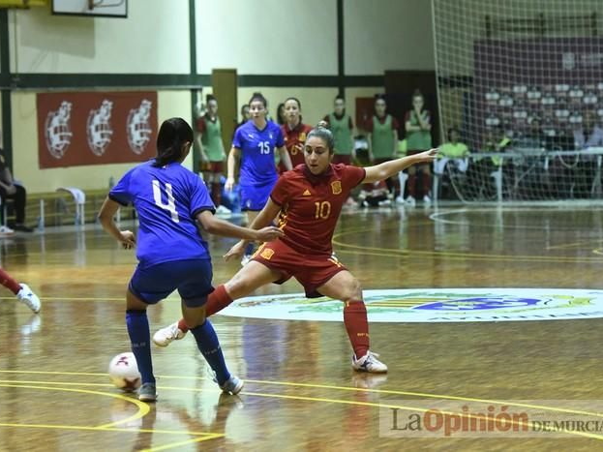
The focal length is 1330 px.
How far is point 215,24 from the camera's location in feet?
95.5

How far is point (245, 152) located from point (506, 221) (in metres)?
8.60

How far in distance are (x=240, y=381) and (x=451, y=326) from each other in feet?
10.7

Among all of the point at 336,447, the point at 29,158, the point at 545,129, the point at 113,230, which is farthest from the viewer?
the point at 545,129

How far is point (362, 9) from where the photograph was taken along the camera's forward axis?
33.0 meters

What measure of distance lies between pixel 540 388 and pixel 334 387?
4.30ft

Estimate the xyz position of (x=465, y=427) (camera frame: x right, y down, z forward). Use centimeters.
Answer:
(90, 110, 728)

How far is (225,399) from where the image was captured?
8239mm

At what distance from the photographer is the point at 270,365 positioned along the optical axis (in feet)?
31.1

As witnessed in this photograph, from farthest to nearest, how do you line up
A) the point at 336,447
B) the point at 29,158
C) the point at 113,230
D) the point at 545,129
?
the point at 545,129, the point at 29,158, the point at 113,230, the point at 336,447

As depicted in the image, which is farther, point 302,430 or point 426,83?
point 426,83

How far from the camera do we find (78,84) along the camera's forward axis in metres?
25.6

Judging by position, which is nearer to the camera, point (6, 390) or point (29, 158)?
point (6, 390)

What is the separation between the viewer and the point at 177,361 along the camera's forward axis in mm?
9768

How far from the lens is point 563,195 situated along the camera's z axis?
29.1 meters

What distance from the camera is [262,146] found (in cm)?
1608

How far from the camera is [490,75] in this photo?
30778mm

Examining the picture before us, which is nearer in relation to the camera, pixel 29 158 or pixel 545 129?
pixel 29 158

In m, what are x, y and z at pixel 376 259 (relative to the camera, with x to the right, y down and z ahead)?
(0.96, 0.44, 17.12)

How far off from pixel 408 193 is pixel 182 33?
20.2 feet

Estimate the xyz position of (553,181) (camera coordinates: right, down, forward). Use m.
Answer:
(5.54, -0.98, 29.22)

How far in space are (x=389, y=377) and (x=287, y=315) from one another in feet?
10.9

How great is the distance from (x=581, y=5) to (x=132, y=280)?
2526cm
